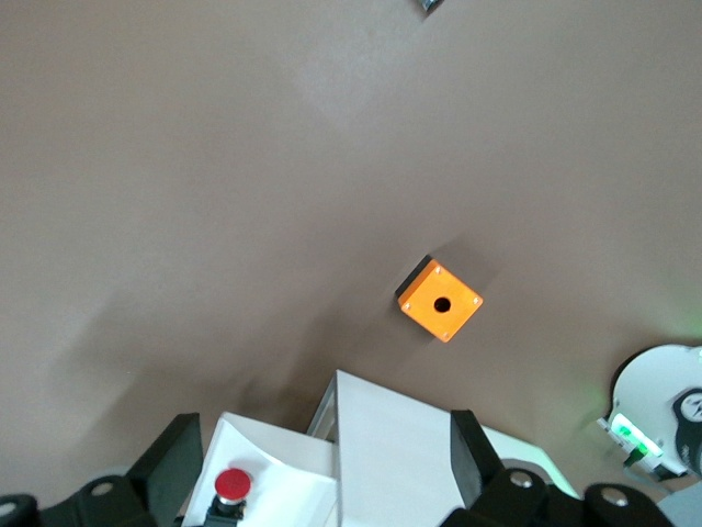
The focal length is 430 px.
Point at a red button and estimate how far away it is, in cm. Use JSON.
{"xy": [233, 485], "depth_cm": 44.7}
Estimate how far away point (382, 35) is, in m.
0.51
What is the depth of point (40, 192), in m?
0.54
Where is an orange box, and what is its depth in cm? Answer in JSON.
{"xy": [434, 299], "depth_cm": 52.9}
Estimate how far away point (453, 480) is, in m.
0.47
